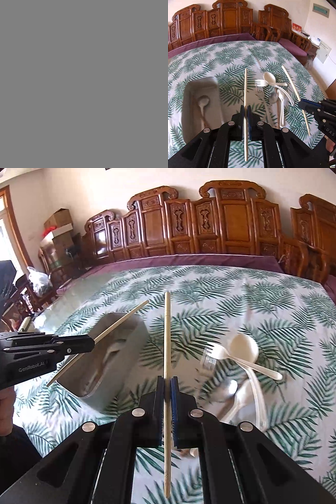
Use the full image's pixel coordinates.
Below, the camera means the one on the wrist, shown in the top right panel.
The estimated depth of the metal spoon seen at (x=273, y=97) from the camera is 28cm.
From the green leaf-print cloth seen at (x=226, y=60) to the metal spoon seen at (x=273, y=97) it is 29cm.
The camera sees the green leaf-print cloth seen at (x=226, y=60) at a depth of 39cm.
